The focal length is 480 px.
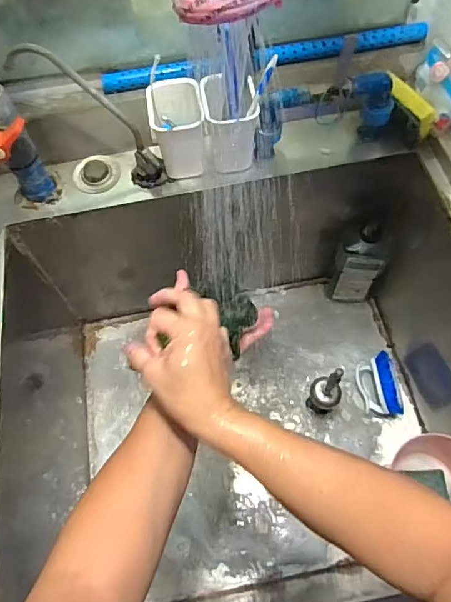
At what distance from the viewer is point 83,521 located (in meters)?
0.386

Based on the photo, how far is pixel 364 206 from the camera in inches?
33.95

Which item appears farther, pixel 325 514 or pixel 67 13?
pixel 67 13

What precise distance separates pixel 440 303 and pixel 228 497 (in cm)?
56.8

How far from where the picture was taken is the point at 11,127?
568mm

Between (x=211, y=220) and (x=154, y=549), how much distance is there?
477mm

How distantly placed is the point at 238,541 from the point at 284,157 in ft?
2.145

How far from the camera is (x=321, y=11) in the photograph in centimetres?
66.1

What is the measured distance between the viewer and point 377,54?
2.336 feet

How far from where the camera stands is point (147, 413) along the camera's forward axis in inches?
18.42

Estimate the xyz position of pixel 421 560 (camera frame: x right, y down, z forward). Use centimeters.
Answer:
(13.2, 17.1, 35.0)

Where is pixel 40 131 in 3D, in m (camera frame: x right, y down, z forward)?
(-0.268, -0.249, 0.667)

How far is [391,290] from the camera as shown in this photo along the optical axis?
100.9cm

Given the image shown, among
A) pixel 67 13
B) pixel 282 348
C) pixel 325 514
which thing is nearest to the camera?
pixel 325 514

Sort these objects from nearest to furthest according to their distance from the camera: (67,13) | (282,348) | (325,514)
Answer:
(325,514)
(67,13)
(282,348)

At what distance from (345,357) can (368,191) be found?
353 millimetres

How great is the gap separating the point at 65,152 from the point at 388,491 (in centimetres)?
62.0

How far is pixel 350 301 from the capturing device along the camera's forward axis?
104.9 cm

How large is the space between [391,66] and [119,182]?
0.453 metres

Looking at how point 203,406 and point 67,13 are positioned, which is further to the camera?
point 67,13

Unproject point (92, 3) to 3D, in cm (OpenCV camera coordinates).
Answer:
(-17.8, -39.9, 59.7)

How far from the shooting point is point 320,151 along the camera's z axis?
28.40 inches
